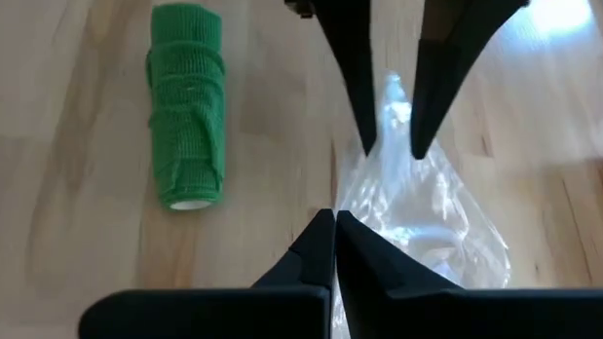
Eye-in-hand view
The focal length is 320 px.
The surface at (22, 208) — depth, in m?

0.140

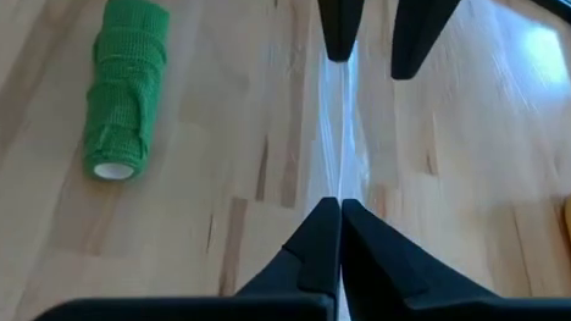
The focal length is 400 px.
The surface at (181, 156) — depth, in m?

0.241

